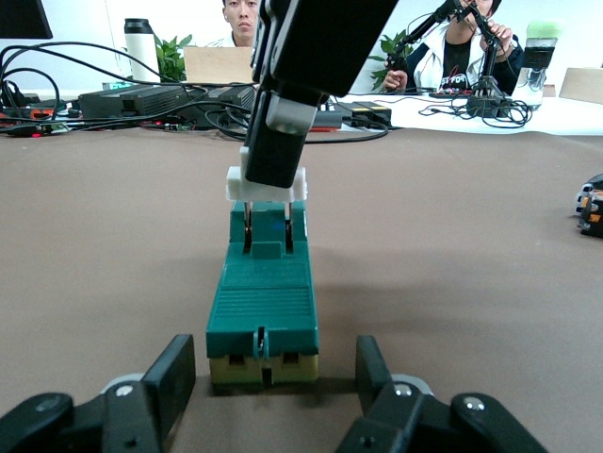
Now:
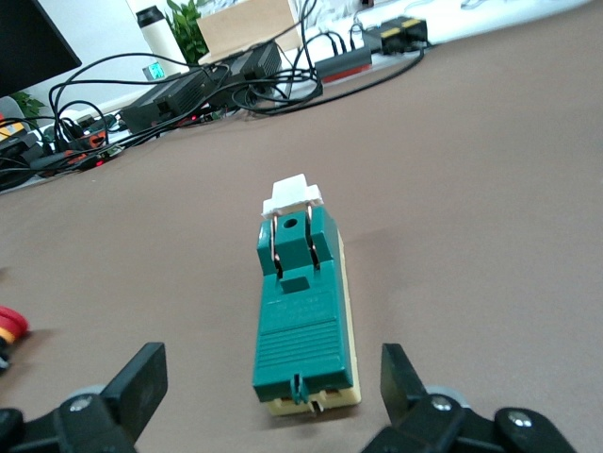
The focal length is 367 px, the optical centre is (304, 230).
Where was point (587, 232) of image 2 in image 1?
[528, 275]
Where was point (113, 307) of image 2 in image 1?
[22, 258]
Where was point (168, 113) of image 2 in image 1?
[131, 112]
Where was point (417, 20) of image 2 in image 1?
[385, 108]
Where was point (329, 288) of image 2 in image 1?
[302, 262]
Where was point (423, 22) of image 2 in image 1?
[389, 110]
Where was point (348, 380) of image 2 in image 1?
[315, 344]
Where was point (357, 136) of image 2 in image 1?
[324, 172]
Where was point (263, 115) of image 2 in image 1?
[232, 138]
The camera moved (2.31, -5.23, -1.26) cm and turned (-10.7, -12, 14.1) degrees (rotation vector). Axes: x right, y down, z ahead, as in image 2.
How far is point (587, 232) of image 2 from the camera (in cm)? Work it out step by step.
In image 1: (528, 275)
Lens distortion: small
Corrected for the turn = (528, 275) rotated by (10.7, 12, -14.1) degrees = (650, 131)
Shift in y = 131 - 232 = -101 px
Pixels from centre = 131 - 230 = -99 px
Depth = (focal length × move down - pixels from centre × move ahead) / shift = (367 × (-5.23) - (-99) × (-1.26)) / (-101) = (-1919.41 - 124.74) / (-101) = -2044.15 / (-101) = 20.2 cm
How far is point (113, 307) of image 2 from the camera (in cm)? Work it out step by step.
In image 1: (22, 258)
Lens distortion: small
Corrected for the turn = (22, 258) rotated by (10.7, 12, -14.1) degrees = (135, 241)
Shift in y = 241 - 307 = -66 px
Pixels from centre = 241 - 230 = 11 px
Depth = (focal length × move down - pixels from centre × move ahead) / shift = (367 × (-5.23) - 11 × (-1.26)) / (-66) = (-1919.41 - (-13.86)) / (-66) = -1905.55 / (-66) = 28.9 cm
